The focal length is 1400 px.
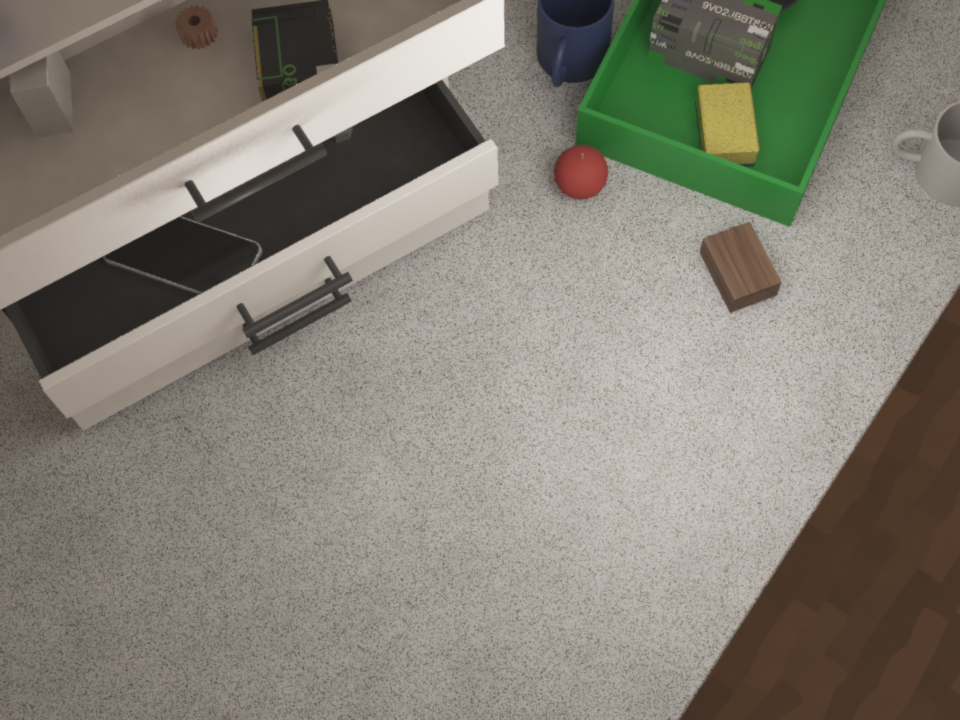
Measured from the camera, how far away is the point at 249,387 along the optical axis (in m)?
1.502

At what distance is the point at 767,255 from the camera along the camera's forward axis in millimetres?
1508

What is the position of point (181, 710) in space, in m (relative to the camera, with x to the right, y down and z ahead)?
(-0.292, 0.343, 1.371)

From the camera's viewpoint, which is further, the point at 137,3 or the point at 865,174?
the point at 865,174

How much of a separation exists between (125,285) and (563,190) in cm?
48.4

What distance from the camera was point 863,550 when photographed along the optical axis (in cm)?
235.4

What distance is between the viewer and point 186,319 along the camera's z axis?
135.3 centimetres

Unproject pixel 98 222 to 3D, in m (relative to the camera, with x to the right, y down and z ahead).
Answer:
(-0.303, -0.109, 1.113)

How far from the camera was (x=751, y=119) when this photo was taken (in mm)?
1570

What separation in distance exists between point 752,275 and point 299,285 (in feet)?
1.580

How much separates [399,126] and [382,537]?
43.9cm

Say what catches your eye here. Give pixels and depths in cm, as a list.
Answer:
- box [292, 44]: 119.9 cm
- gear [196, 27]: 121.6 cm

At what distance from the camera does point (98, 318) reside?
142.7cm

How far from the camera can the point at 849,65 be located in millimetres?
1635

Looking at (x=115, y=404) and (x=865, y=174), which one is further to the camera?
(x=865, y=174)

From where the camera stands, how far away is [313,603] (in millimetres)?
1409

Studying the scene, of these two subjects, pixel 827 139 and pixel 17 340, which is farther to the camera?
pixel 827 139

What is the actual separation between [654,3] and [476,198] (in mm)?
362
